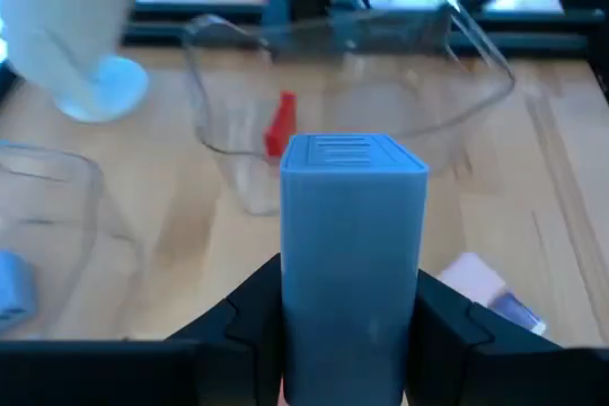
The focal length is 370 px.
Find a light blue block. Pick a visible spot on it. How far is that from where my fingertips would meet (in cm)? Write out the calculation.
Where the fingertips would meet: at (334, 270), depth ≈ 11.0 cm
Light blue block: at (354, 179), depth ≈ 6.7 cm
Ahead = object depth − fingertip depth = 6.7 − 11.0 = -4.3 cm
Right of the fingertips ≈ 0.0 cm
Down from the fingertips ≈ -2.4 cm
Straight-line distance = √(ahead² + right² + down²) = √((-4.3)² + 0.0² + (-2.4)²) = 4.9 cm
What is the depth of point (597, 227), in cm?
33.5
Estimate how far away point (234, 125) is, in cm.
41.1
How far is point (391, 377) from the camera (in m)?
0.080
